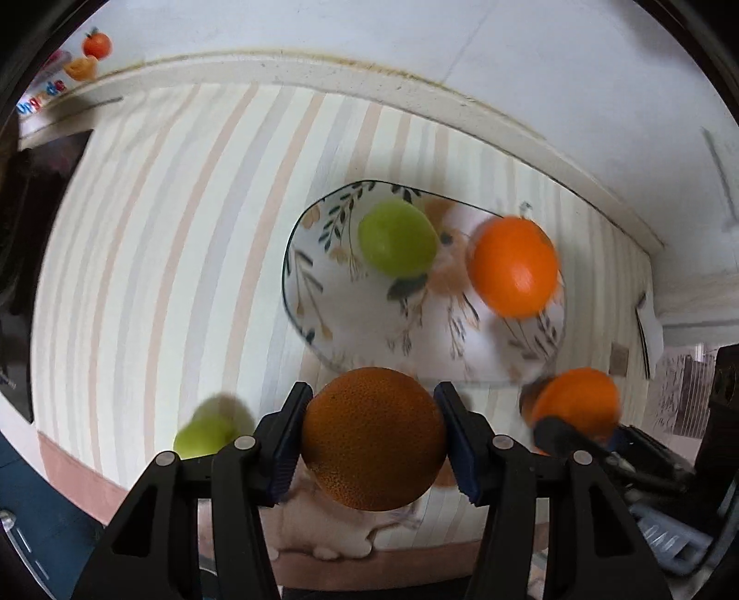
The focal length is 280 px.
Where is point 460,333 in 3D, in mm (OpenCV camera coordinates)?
(79, 18, 243)

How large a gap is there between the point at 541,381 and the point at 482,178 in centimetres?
23.5

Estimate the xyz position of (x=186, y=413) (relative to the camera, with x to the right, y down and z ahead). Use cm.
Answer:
(-16.0, 8.8, 19.7)

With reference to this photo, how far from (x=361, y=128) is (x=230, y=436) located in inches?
11.99

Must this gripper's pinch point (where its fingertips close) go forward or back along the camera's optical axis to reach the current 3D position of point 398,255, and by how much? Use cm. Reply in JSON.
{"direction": "forward", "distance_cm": 6.0}

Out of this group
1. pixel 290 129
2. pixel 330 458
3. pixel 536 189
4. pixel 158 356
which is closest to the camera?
pixel 330 458

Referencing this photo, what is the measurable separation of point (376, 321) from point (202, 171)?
0.717 ft

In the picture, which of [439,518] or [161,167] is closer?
[161,167]

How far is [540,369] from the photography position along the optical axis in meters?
0.24

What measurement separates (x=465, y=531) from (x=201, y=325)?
35.0 cm

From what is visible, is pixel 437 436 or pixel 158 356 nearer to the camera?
pixel 437 436

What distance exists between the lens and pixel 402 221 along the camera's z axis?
18.4 centimetres

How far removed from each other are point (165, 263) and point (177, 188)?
76 millimetres

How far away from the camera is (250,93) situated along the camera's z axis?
0.22 meters

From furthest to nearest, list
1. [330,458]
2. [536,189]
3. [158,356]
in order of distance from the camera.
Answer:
[536,189], [158,356], [330,458]

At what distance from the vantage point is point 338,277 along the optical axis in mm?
224

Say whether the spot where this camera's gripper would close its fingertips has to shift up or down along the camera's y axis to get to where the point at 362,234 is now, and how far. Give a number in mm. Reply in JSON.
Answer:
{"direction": "up", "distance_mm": 90}

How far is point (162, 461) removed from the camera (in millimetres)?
61

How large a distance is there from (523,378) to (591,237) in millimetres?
255

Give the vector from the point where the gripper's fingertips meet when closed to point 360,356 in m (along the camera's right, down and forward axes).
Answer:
(-0.007, -0.002, 0.083)

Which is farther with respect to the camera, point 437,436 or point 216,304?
point 216,304

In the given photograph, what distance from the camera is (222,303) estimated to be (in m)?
0.21

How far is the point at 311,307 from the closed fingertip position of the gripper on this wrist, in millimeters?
99

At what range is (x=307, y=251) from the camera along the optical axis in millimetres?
210

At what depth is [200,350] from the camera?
205mm

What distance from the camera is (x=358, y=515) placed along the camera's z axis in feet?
0.72

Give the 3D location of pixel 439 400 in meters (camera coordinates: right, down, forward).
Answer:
(0.027, 0.034, 0.106)
